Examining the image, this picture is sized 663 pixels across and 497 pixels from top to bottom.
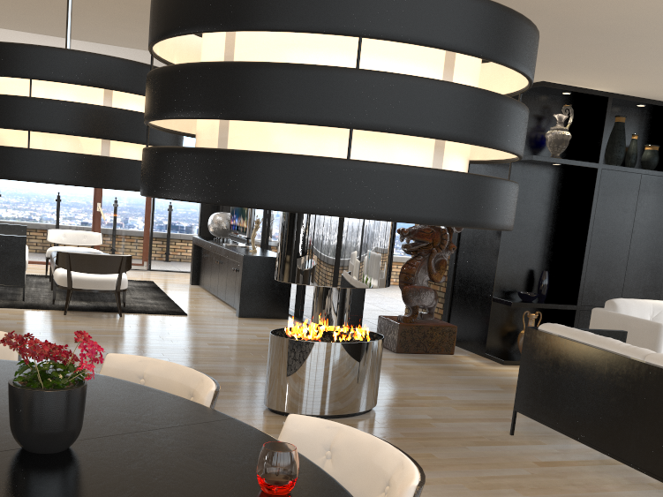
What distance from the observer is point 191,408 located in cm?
235

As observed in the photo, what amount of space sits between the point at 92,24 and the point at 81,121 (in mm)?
5741

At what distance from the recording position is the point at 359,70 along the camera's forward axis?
882 millimetres

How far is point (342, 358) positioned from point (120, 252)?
8.71m

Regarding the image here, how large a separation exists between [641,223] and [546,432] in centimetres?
362

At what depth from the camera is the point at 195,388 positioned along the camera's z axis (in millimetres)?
2627

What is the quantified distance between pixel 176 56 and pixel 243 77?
0.36 m

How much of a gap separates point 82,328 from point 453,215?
7076 millimetres

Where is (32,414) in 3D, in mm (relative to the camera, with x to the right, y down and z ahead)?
(-704, 388, 1782)

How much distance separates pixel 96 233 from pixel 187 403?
970 centimetres

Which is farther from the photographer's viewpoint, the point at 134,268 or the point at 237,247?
the point at 134,268

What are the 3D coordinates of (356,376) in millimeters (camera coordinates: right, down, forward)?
(168, 864, 5215)

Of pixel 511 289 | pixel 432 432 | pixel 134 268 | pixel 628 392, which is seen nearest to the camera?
pixel 628 392

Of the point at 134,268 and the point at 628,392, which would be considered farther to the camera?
the point at 134,268

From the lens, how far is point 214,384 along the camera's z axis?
256cm

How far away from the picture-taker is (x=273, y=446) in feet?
5.81

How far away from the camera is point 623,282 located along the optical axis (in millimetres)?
8171

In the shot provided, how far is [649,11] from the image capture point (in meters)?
4.94

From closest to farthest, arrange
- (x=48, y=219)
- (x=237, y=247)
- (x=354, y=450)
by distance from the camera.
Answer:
(x=354, y=450)
(x=237, y=247)
(x=48, y=219)

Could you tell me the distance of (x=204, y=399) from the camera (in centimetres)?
249

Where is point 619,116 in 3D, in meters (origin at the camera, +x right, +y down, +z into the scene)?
(2.89, -1.31, 8.12)

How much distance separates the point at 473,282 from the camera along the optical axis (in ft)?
27.5

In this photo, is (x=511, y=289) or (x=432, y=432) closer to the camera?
(x=432, y=432)
